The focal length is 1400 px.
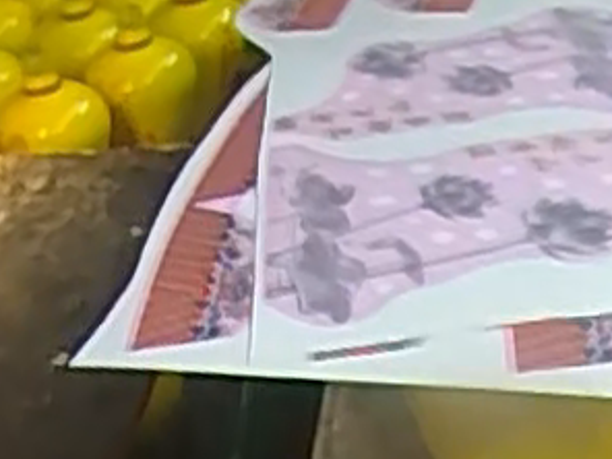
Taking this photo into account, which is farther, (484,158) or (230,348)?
(484,158)

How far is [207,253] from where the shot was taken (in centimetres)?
37.1

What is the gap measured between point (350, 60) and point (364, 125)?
49 millimetres

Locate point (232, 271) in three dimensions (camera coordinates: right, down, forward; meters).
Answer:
(-0.019, 0.011, 0.359)

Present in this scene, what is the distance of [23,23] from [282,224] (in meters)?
1.080

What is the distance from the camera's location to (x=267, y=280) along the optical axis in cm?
35.2

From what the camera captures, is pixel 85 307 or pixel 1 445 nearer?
pixel 1 445

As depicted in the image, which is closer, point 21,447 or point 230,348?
point 230,348

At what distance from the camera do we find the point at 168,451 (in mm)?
943

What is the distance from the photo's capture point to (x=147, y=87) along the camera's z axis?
1.343 m

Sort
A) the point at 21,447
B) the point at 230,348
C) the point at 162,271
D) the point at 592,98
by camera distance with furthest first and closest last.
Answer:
the point at 21,447, the point at 592,98, the point at 162,271, the point at 230,348

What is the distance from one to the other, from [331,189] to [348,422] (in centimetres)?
25.9

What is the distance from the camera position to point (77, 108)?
127.6cm

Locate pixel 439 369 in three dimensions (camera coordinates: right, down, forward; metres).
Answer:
(0.029, 0.031, 0.309)

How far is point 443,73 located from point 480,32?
31 mm

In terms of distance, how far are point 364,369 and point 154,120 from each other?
106.8 centimetres

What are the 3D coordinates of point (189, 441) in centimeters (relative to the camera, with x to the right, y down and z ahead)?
(-7.8, 14.1, 93.3)

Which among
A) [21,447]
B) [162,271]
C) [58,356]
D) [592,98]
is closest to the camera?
[162,271]

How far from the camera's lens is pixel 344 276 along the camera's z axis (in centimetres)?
34.7

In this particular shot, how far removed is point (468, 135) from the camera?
1.330 ft

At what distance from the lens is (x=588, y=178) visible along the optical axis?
371mm

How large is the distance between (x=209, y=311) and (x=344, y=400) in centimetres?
29.4

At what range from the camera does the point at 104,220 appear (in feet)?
3.123
